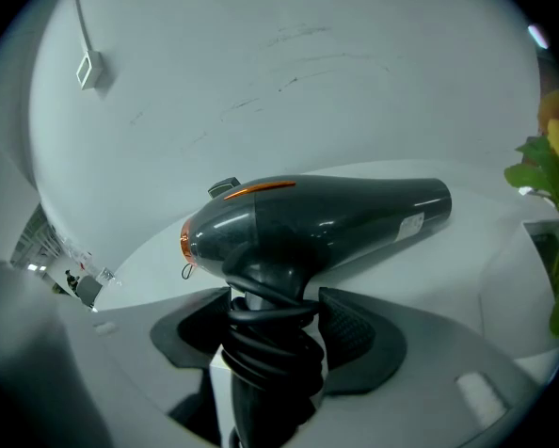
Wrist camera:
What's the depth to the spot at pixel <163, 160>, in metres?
0.285 metres
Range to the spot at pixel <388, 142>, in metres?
0.250 metres
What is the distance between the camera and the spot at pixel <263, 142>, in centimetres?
27.0 centimetres
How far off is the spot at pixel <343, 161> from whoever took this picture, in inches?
11.4 inches
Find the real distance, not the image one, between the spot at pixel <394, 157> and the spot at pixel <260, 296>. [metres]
0.399 metres
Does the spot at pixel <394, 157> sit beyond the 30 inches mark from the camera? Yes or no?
no
